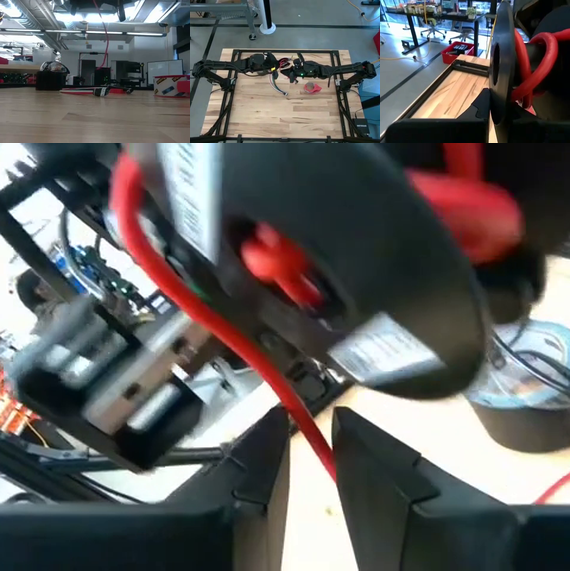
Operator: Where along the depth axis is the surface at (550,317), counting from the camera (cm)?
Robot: 45.1 cm
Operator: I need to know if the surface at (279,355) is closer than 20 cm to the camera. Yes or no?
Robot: Yes
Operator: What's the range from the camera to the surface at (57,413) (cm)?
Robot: 10.6 cm
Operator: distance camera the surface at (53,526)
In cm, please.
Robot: 3.4 cm
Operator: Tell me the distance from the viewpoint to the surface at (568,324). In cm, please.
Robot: 43.0 cm
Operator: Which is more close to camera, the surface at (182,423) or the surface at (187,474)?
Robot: The surface at (182,423)
